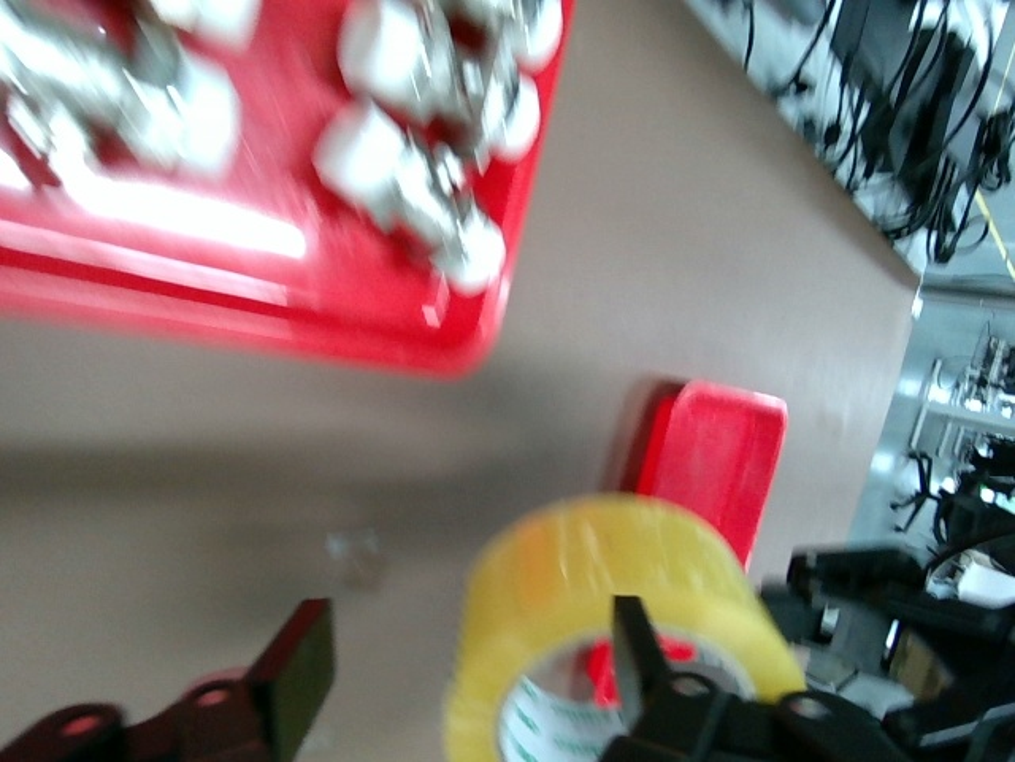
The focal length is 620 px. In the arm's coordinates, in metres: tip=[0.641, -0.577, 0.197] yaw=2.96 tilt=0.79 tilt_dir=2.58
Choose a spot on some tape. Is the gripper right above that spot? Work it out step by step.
Tape: pixel (547, 578)
Going straight down, the gripper lands at: (210, 414)
Error right in the picture: about 0.044 m
Error up in the picture: about -0.018 m
Picture right, in the arm's axes = (cos(yaw), sin(yaw)) = (cos(2.96), sin(2.96)) = (-0.984, 0.181)
Picture up, in the arm's axes = (-sin(yaw), cos(yaw)) = (-0.181, -0.984)
Move = error right * picture right + error up * picture up = 0.044 * (-0.984, 0.181) + (-0.018) * (-0.181, -0.984) = (-0.040, 0.026) m
New position = tip + move = (0.641, -0.577) + (-0.040, 0.026) = (0.601, -0.551) m
Length of the move = sqrt((-0.040)^2 + 0.026^2) = 0.048 m
Lined up (within 0.02 m)? 0.048 >= 0.02, so no
